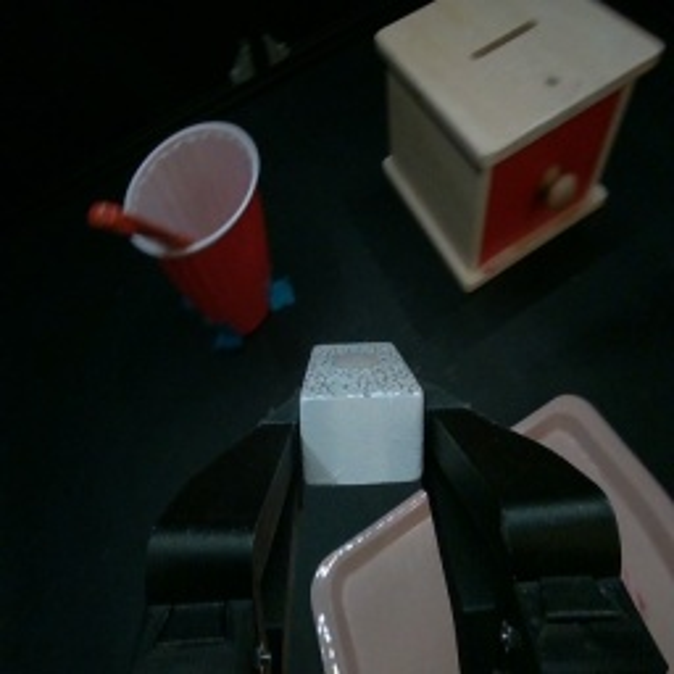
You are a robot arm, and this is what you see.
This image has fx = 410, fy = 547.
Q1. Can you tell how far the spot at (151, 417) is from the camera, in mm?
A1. 343

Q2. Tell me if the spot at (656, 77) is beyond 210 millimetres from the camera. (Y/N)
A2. Y

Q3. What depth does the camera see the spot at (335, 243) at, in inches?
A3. 15.7

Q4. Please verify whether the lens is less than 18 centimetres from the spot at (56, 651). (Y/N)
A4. N

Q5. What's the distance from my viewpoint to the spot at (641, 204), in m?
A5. 0.371

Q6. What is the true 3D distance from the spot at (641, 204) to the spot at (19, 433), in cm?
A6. 57.2

